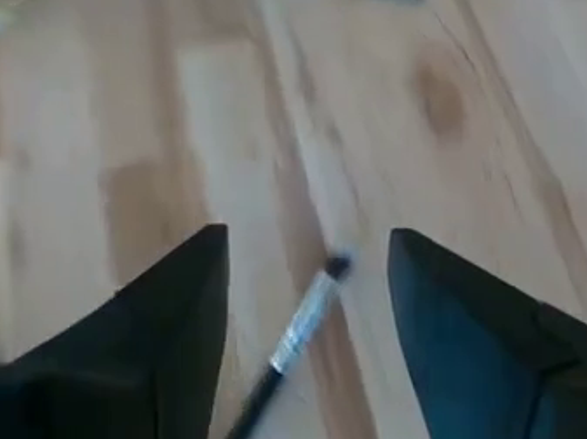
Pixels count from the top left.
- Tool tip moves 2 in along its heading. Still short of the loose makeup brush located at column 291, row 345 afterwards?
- yes
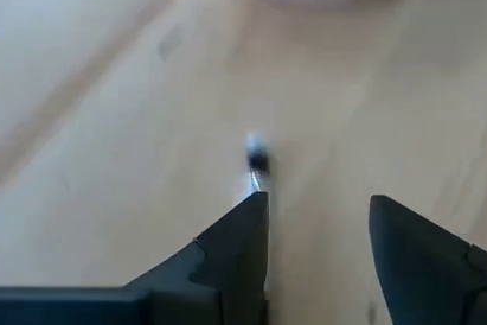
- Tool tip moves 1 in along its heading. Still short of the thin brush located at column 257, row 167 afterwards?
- yes
